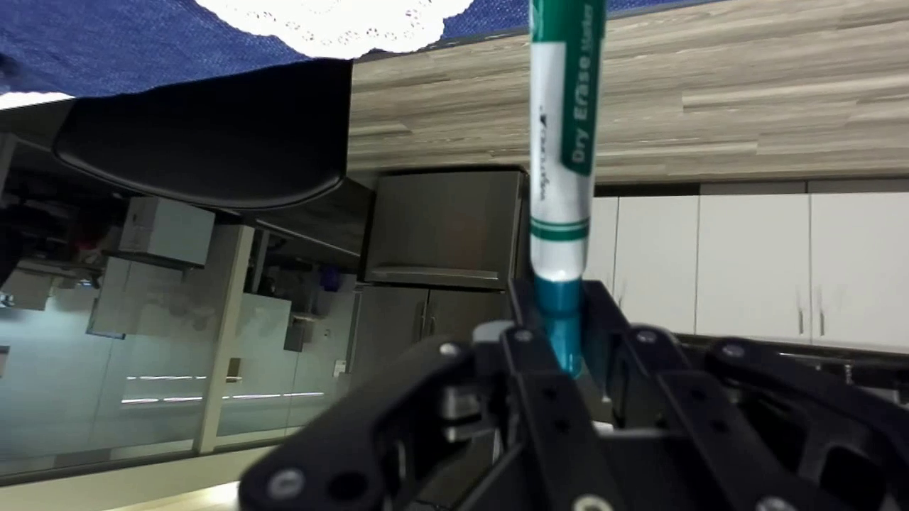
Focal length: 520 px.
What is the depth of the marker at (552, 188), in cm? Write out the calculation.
Real size ≈ 1.6 cm
Endpoints: (530, 188), (591, 188)
Size in the image = 591 - 530 = 61 px
Distance = focal length * real size / size in the image = 520 * 1.6 / 61 = 13.6 cm
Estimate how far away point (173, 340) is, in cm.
460.4
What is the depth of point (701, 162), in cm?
257.5
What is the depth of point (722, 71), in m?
1.789
